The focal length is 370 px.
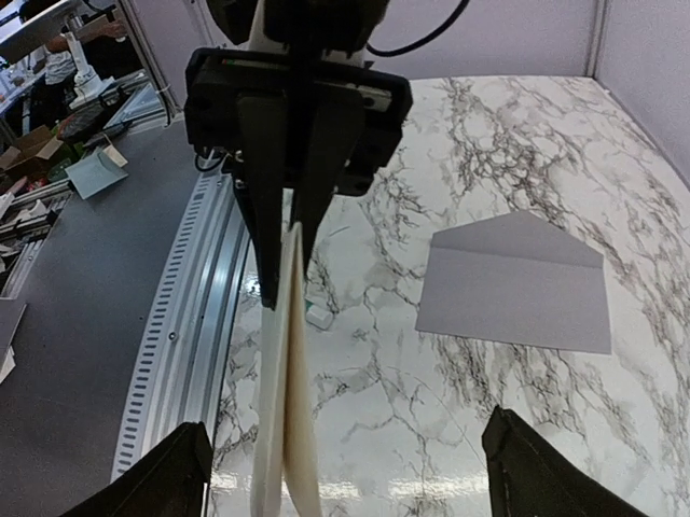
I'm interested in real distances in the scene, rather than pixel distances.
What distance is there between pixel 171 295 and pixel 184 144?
387 millimetres

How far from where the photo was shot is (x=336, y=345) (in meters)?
0.378

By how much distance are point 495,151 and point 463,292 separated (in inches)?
10.48

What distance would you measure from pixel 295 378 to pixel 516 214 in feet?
1.218

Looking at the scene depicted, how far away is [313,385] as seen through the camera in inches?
13.96

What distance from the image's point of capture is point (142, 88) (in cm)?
104.0

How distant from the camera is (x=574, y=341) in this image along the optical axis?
12.86 inches

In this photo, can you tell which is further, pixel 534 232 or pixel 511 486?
pixel 534 232

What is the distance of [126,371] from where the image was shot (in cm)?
39.9

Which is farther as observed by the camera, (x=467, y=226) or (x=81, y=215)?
(x=81, y=215)

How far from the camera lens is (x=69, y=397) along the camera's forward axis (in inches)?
15.11

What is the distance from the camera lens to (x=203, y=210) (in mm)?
555

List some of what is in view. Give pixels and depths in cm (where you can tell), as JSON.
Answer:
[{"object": "grey envelope", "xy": [512, 285], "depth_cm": 38.1}, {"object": "tube", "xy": [320, 316], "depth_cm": 40.3}, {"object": "letter", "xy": [283, 409]}]

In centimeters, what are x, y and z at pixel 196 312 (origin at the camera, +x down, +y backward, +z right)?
(6.9, -43.5, -17.2)

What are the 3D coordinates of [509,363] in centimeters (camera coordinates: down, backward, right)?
(10.5, -33.0, 17.1)

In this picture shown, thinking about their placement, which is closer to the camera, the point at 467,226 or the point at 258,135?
the point at 258,135

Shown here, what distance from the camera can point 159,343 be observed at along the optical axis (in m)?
0.416

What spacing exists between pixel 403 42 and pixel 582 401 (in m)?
0.721
